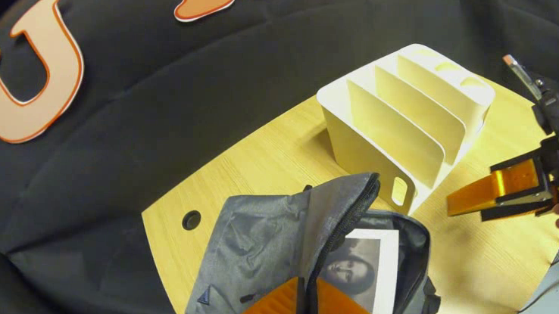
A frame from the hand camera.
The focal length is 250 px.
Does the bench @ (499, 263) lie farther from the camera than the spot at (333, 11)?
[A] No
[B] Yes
A
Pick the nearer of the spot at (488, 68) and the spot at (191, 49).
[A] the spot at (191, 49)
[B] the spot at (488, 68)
A
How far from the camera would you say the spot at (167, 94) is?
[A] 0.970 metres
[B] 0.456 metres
B
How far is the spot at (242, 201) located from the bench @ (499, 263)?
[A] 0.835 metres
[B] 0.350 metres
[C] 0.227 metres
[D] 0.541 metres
D
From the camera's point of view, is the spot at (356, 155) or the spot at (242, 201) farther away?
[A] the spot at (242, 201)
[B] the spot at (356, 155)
A
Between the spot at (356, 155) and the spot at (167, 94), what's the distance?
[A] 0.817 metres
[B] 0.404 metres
B
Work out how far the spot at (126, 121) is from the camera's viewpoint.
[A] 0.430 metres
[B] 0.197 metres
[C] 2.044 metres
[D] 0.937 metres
A
